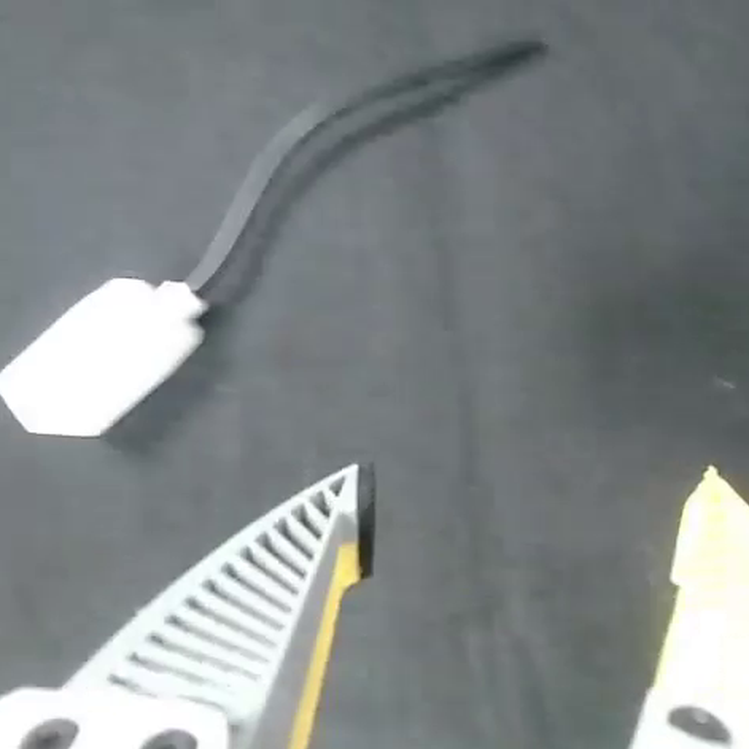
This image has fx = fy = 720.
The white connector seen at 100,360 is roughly 3.6 cm across.
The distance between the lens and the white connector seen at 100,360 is 21.1 cm.
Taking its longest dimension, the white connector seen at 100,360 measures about 6.4 cm.
